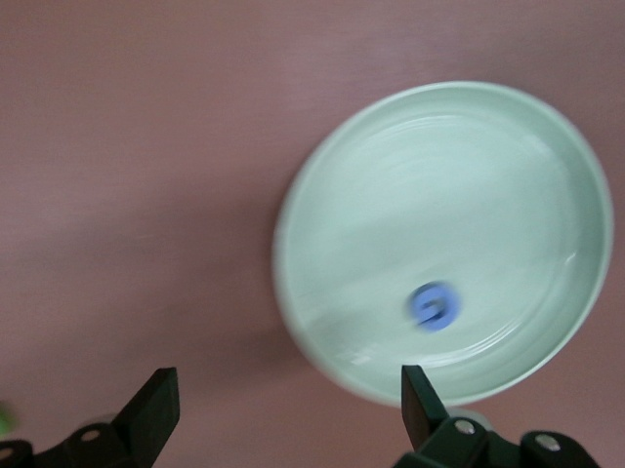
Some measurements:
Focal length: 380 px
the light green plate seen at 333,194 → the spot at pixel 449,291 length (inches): 4.0
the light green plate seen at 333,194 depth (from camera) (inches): 9.1
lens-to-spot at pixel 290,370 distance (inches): 10.4
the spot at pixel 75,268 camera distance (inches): 9.4
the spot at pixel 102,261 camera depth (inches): 9.4
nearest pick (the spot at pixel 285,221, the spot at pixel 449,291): spot at pixel 285,221
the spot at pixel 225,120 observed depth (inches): 8.8
